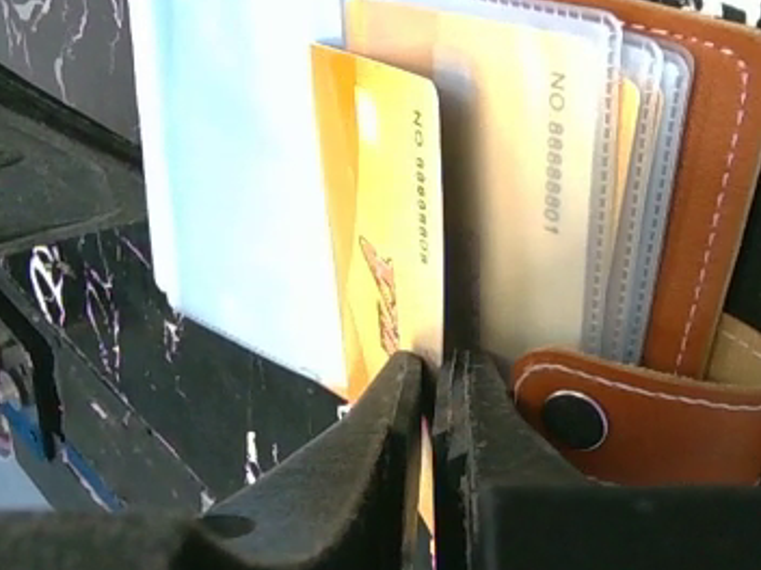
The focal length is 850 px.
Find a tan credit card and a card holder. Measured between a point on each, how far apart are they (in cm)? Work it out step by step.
Tan credit card: at (526, 89), depth ≈ 12.4 cm
Card holder: at (688, 417), depth ≈ 11.4 cm
Difference across the image ≈ 5.1 cm
Depth difference = 12.4 - 11.4 = 1.0 cm
Total distance = √(difference across the image² + depth difference²) = √(5.1² + 1.0²) = 5.2 cm
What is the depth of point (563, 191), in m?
0.12
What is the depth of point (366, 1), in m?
0.14
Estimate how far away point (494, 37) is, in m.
0.12
